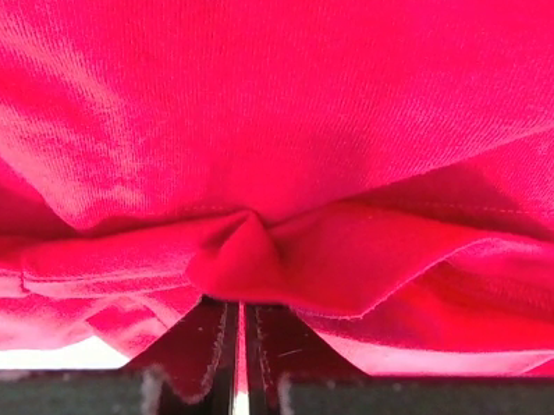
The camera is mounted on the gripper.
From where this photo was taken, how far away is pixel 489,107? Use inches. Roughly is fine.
The depth is 3 in.

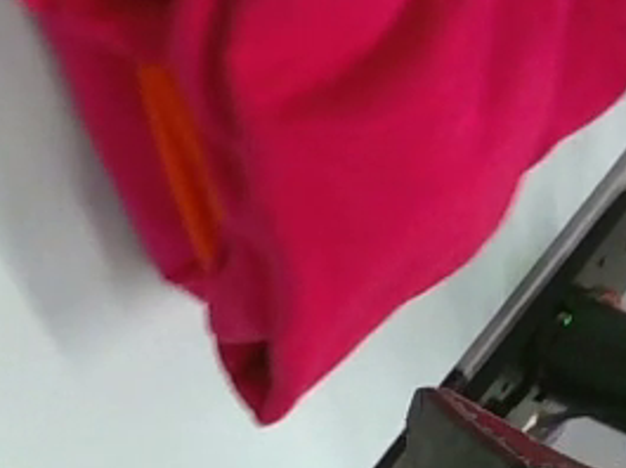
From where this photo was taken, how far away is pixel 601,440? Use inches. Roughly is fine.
The depth is 25 in.

